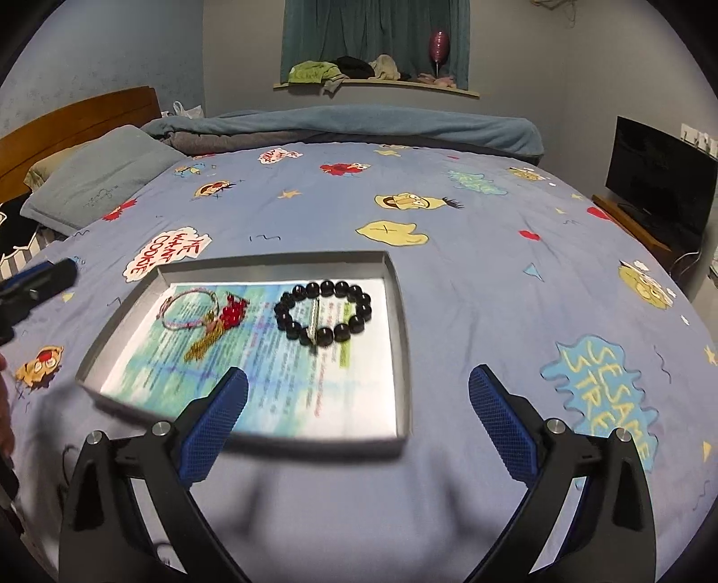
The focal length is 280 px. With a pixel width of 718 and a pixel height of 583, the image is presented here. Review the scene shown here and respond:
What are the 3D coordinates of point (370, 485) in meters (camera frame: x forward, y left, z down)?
(0.137, -0.009, 0.115)

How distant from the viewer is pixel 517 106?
5.195 ft

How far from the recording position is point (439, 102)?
1.711 m

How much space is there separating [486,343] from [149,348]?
0.328 m

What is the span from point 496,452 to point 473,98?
7.818ft

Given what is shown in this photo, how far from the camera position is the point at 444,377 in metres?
0.197

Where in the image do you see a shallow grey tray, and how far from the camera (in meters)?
(398, 314), 0.219 meters

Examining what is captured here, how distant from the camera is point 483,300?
0.262 m

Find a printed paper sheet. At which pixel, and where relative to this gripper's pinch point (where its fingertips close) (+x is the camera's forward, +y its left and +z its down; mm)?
(313,395), offset (63, 32, 38)

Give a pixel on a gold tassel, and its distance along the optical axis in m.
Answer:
[203, 343], 0.231 m

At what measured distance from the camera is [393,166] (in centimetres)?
68.7

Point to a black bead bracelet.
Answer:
[324, 311]

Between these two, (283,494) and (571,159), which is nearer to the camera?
(283,494)

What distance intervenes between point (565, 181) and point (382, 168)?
1.784 meters

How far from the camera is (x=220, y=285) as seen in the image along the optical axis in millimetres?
297

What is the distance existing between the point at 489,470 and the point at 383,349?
12.7 centimetres

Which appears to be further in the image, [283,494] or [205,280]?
[205,280]

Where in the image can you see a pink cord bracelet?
[180, 309]

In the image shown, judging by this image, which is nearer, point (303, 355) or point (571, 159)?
point (303, 355)

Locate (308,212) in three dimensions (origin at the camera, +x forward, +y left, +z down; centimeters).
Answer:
(44.9, 7.9, -13.7)

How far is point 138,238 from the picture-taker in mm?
419

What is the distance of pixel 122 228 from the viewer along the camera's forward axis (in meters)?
0.451
